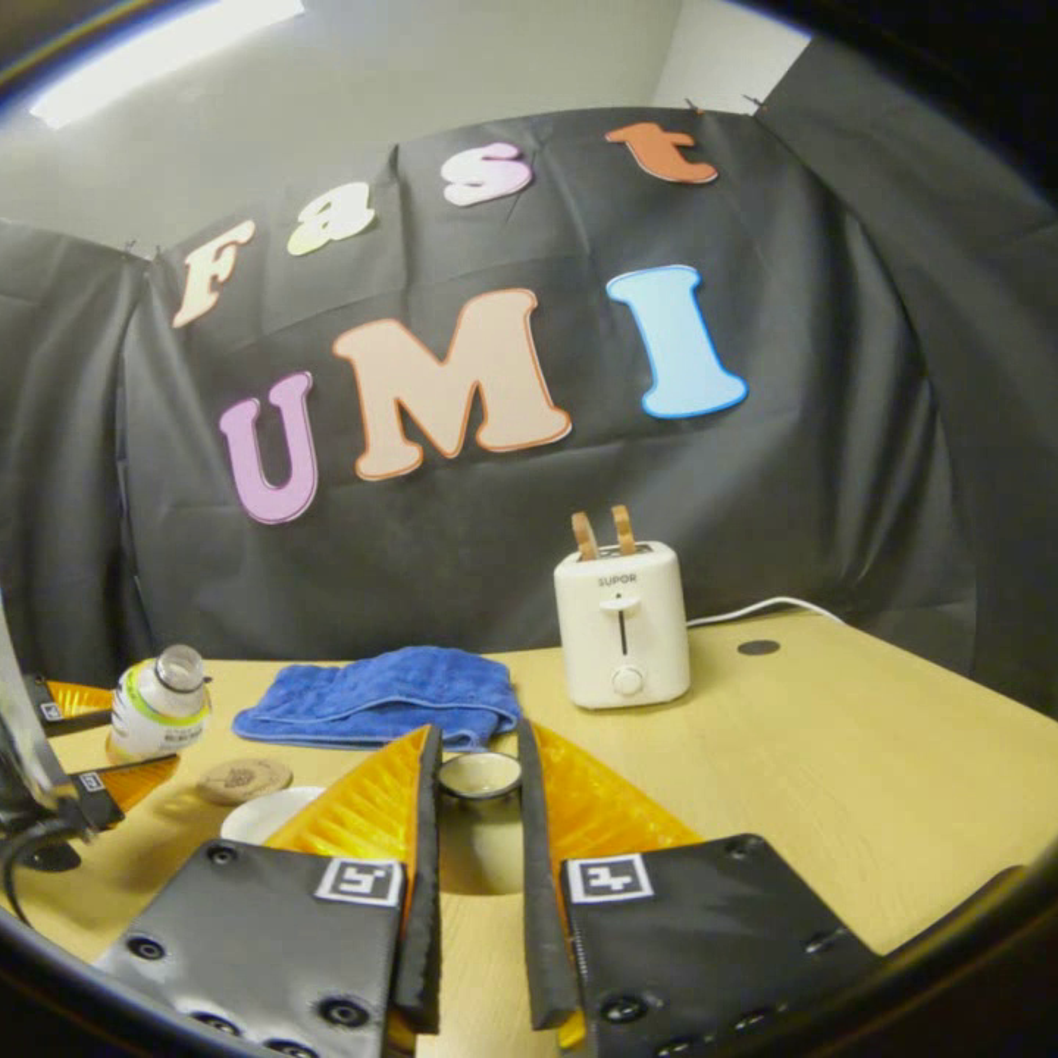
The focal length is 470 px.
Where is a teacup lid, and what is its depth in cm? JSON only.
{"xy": [481, 775], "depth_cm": 11.5}
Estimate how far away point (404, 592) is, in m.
0.815
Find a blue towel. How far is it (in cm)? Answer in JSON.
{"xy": [378, 695], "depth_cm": 44.7}
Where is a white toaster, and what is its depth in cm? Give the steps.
Location: (622, 625)
Edge pixels: (555, 616), (684, 600)
Size in pixels = sqrt((684 - 555)^2 + (616 - 600)^2) = 130 px
True size: about 12.2 cm
Distance = focal length * true size / size in pixels = 470 * 12.2 / 130 = 44.1 cm
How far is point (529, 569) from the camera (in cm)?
75.8
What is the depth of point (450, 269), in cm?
77.0
